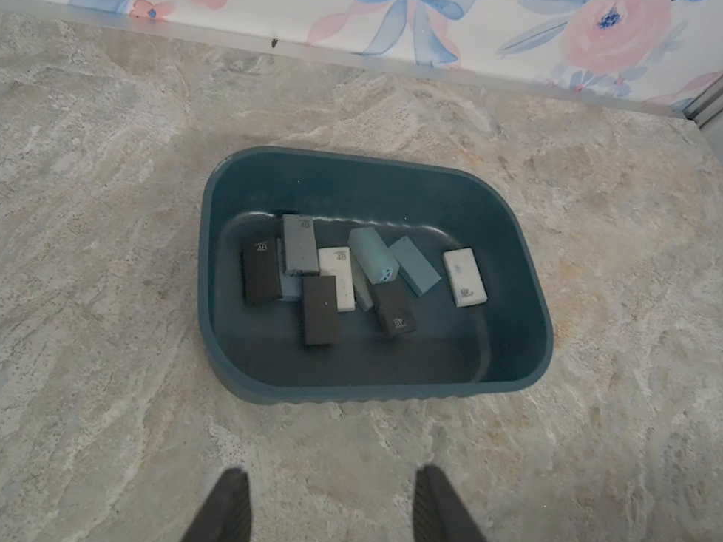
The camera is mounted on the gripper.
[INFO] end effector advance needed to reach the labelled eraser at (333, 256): 10.2 in
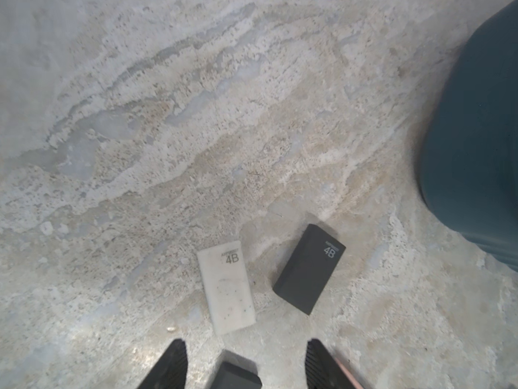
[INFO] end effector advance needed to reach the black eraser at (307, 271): 2.0 in
